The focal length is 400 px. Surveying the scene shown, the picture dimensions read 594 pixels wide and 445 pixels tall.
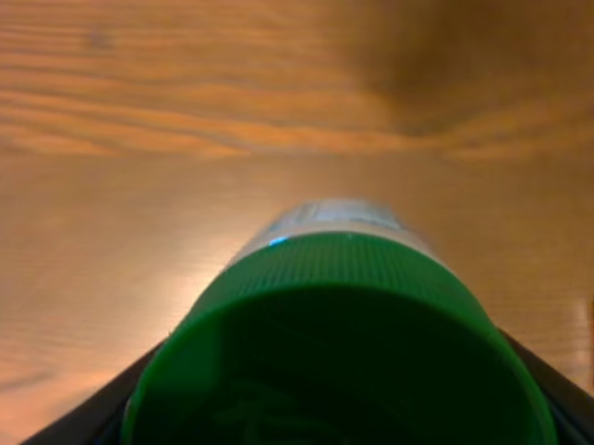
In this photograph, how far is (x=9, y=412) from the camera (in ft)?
1.176

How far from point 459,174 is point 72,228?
0.988ft

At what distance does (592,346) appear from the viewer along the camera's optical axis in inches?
11.34

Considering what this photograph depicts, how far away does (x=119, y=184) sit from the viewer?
1.045 ft

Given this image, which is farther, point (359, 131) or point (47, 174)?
point (47, 174)

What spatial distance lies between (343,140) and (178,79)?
0.129 metres

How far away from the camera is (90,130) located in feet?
1.036

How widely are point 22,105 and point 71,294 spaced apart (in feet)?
0.497

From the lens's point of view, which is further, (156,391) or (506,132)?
(506,132)

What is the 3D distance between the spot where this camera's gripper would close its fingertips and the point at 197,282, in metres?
0.242

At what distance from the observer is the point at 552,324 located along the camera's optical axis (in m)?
0.290

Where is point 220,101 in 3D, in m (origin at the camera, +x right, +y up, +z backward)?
(-0.055, 0.089, -0.300)

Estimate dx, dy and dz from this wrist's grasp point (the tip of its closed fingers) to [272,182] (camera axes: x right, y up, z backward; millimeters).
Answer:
(-24, 65, -208)

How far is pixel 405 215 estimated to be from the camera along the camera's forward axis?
0.963 ft

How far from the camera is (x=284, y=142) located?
0.977 ft

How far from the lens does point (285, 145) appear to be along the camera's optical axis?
298 millimetres

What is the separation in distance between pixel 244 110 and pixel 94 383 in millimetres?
256

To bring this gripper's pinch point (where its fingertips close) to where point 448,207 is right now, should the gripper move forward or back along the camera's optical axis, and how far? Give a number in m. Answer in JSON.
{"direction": "forward", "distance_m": 0.194}

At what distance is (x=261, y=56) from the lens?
0.957ft

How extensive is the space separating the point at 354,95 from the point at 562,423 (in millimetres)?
259

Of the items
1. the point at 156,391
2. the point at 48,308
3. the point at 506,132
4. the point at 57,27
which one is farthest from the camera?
the point at 48,308

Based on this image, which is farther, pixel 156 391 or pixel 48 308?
pixel 48 308

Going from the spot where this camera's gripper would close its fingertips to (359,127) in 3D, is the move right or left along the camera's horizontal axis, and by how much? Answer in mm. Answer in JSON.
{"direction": "right", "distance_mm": 39}

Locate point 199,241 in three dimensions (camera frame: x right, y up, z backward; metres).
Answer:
(-0.074, -0.015, -0.317)

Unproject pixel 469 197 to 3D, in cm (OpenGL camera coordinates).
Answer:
(12.7, 1.9, -28.6)

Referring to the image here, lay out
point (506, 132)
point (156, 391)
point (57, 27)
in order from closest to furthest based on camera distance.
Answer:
point (156, 391) < point (506, 132) < point (57, 27)

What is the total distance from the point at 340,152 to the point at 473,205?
10.5cm
